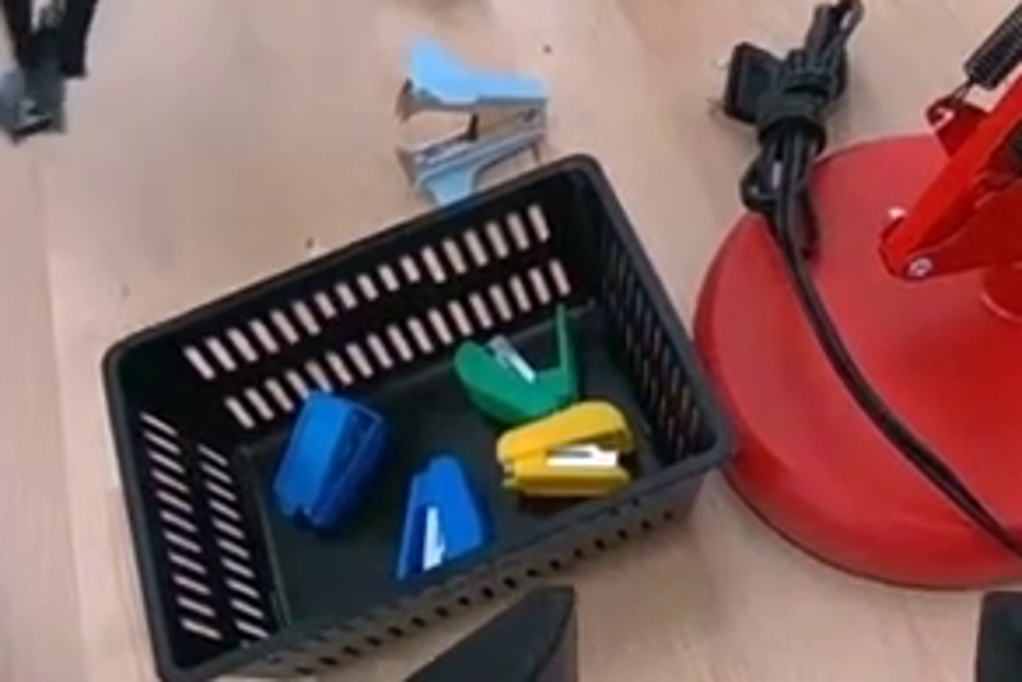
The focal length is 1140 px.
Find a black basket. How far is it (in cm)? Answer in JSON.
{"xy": [372, 330], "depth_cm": 35.2}
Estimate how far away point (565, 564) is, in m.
0.34
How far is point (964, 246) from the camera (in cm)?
29.1
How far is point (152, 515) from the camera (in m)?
0.30
